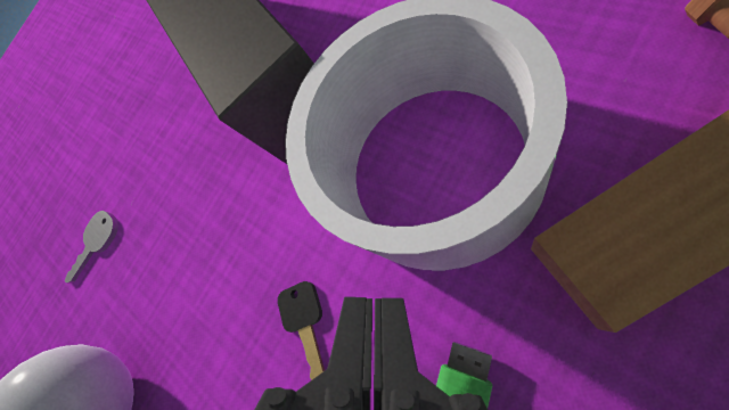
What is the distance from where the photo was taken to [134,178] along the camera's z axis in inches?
9.20

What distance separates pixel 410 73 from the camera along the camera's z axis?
15.6 cm

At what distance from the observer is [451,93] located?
0.166 metres

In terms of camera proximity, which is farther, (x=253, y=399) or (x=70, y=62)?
(x=70, y=62)

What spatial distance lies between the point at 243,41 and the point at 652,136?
16.3 centimetres

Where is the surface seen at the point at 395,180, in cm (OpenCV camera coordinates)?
(1.4, -1.1, 16.5)

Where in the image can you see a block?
[646, 232]

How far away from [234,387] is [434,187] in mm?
131

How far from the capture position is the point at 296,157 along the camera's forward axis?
12.9 cm

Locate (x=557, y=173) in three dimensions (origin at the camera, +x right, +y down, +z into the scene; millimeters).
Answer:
(76, -12, 140)

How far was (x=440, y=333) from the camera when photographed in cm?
14.1

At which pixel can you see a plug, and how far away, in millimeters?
(466, 372), 127 millimeters

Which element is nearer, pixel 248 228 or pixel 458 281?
pixel 458 281

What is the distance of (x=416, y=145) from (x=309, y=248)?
0.071 meters

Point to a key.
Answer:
(303, 320)

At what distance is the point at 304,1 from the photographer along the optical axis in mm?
220

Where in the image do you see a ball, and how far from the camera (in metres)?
[68,382], 0.152 metres

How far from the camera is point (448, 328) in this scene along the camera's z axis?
140 mm

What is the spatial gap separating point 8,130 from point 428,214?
0.382m

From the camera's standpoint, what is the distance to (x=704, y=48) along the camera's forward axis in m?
0.133

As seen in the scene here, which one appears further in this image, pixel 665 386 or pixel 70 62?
pixel 70 62
